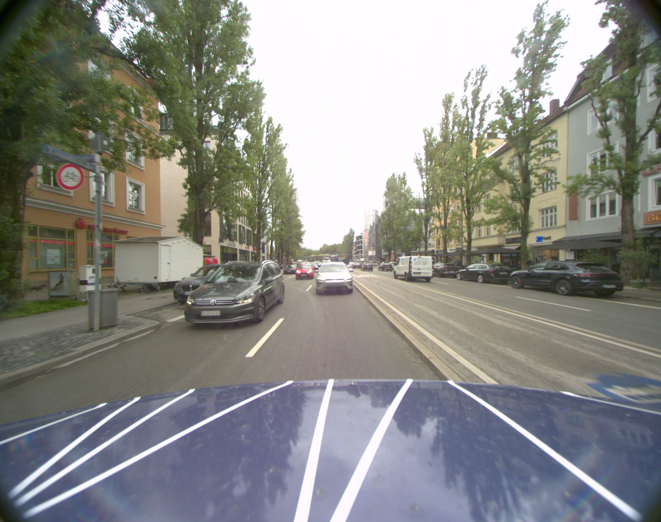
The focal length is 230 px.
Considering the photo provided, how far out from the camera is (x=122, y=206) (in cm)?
1758

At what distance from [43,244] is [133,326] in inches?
507

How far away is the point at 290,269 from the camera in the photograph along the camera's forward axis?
103 feet

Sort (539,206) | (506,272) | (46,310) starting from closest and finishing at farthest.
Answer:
(46,310) < (506,272) < (539,206)

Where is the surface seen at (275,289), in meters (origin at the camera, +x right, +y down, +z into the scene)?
(-1.80, 0.81, 7.37)

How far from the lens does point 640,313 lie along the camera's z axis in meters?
7.59

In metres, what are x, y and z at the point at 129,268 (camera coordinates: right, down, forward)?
(-10.46, 0.24, 12.01)

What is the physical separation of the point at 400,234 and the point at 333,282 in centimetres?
5105

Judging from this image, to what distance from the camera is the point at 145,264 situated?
12.0m

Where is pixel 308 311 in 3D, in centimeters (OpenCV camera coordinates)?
(-79, 163, 790)

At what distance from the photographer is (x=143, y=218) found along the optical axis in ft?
64.0

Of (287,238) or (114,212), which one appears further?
(287,238)

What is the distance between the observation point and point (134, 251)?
39.4 feet

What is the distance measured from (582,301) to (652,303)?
2.10 metres

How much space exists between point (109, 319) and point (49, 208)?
14051mm

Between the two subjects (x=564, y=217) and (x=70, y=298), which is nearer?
(x=70, y=298)

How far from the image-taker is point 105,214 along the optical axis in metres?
16.3

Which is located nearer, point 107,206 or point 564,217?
point 107,206

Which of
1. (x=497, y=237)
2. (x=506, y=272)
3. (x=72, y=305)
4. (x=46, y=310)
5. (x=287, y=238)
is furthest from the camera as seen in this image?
(x=287, y=238)

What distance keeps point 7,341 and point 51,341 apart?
107cm

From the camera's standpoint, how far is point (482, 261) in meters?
34.5

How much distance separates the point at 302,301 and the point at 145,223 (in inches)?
698

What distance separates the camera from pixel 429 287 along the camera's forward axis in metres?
14.7
